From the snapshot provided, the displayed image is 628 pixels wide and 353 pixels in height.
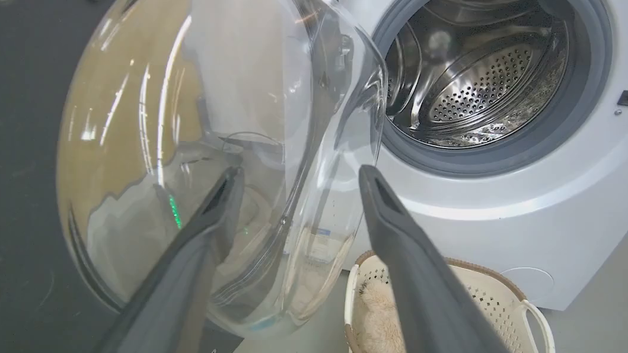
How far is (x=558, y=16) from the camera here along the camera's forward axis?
37.4cm

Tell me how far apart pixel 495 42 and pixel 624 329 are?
0.701 metres

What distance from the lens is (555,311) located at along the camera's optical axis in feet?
2.107

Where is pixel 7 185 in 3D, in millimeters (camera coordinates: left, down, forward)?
(129, 4, 114)

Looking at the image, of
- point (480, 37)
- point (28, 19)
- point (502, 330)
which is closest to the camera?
point (28, 19)

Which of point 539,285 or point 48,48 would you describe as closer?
point 48,48

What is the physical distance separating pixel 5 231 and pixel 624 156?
67.1 centimetres

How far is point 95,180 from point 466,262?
1.999ft

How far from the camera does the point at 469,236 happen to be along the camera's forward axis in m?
0.559

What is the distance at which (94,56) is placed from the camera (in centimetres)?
12.9

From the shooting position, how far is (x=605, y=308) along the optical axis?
25.50 inches

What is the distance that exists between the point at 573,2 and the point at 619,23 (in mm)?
71

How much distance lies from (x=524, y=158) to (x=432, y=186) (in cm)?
15.2

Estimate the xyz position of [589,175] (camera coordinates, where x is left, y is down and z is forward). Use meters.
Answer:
(-0.439, -0.002, 0.457)

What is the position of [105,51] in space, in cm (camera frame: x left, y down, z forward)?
(10.0, -6.0, 13.1)

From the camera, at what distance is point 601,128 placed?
42.2 cm

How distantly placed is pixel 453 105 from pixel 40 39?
2.880 ft

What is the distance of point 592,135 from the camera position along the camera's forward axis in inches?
16.93

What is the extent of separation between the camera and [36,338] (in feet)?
0.463

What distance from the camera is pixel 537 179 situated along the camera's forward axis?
488 millimetres

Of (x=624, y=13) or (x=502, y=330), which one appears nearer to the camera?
(x=624, y=13)

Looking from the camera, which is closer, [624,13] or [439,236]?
[624,13]

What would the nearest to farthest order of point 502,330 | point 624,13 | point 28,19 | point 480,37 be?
point 28,19 → point 624,13 → point 502,330 → point 480,37
